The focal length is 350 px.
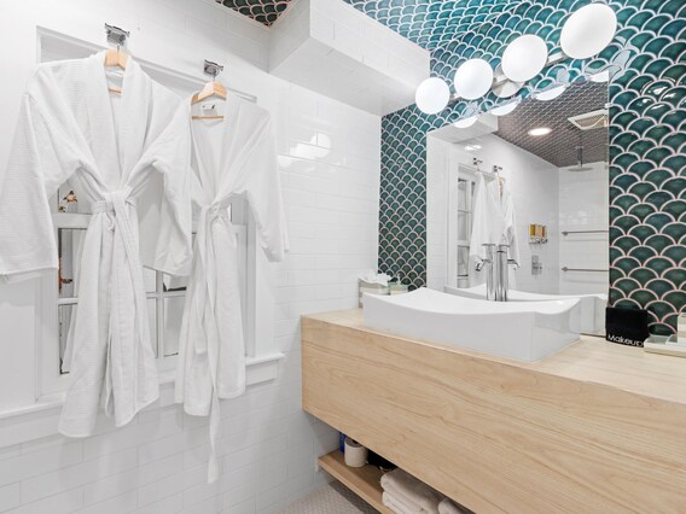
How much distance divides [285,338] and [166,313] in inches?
23.7

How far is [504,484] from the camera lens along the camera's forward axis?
105 centimetres

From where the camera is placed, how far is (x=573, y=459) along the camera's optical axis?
35.8 inches

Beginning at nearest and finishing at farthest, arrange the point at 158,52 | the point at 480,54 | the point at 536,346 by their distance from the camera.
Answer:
the point at 536,346
the point at 158,52
the point at 480,54

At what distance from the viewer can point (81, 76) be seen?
1.24 meters

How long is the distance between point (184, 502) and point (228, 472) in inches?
8.3

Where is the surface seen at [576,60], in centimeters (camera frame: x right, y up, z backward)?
(97, 81, -144)

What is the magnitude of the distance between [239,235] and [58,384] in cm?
94

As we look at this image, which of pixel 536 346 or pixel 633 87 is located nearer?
pixel 536 346

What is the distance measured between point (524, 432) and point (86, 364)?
140 cm

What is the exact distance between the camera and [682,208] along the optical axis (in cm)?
118

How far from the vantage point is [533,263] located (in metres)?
1.56

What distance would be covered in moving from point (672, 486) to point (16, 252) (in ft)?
6.00

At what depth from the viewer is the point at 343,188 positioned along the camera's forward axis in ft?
7.02

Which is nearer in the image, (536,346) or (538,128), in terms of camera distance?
(536,346)

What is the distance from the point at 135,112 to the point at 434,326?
1370 millimetres

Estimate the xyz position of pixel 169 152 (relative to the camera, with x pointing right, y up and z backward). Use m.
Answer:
(-0.66, 0.40, -1.35)

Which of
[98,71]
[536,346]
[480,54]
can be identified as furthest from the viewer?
[480,54]

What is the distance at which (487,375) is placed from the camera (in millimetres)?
1085

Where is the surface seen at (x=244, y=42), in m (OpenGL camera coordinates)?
(-0.49, 1.07, -1.77)

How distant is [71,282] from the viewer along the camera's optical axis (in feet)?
4.79

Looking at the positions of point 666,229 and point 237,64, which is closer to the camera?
point 666,229

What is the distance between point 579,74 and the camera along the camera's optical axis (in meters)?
1.43
